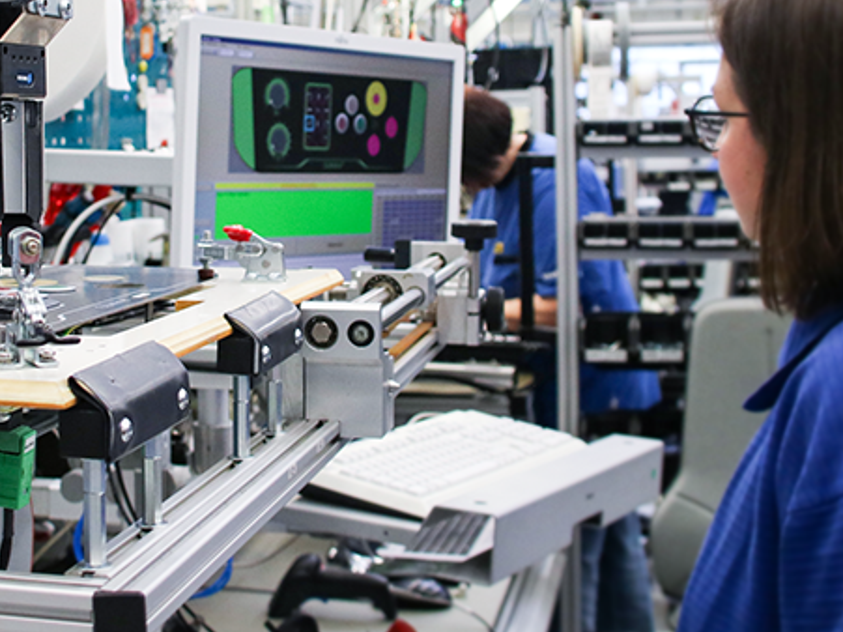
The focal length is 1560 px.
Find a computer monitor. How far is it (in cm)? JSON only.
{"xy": [314, 137], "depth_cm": 228.3}
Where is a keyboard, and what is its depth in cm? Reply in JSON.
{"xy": [440, 460], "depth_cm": 196.1}
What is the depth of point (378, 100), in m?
2.394
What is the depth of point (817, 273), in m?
1.242
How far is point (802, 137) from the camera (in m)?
1.240
